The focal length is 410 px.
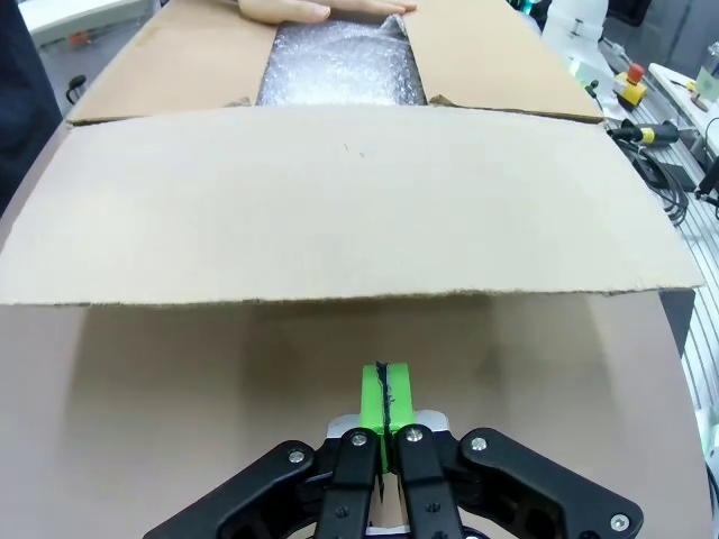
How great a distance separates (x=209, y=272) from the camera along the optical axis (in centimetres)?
12.9

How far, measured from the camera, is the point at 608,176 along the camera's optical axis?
0.588ft

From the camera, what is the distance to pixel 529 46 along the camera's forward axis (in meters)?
0.28

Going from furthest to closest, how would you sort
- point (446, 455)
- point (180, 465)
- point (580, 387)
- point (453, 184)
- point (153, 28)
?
point (153, 28)
point (580, 387)
point (180, 465)
point (453, 184)
point (446, 455)

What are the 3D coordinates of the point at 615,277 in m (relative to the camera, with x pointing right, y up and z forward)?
(0.100, -0.001, 0.136)

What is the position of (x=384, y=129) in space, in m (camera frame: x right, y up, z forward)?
(0.013, 0.069, 0.184)

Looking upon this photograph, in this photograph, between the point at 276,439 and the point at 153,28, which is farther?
the point at 153,28

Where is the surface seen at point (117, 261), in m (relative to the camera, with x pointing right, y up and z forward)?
(-0.088, 0.005, 0.131)

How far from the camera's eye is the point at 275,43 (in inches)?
11.36

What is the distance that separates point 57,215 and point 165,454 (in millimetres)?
140

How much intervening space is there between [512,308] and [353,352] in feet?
0.37

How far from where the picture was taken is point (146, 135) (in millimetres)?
181

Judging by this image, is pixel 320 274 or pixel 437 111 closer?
pixel 320 274

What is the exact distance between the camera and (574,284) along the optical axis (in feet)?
0.44

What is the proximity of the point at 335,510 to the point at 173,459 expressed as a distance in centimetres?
16.2

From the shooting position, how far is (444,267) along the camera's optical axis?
13.4cm

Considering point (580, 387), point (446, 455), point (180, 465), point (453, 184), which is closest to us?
point (446, 455)

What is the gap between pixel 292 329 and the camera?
24.6 cm

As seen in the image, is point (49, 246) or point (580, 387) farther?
point (580, 387)

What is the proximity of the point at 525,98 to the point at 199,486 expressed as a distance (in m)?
0.30

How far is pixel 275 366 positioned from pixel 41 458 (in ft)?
0.56

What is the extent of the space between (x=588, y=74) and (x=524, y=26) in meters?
0.48

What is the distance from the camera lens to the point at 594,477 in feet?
0.64
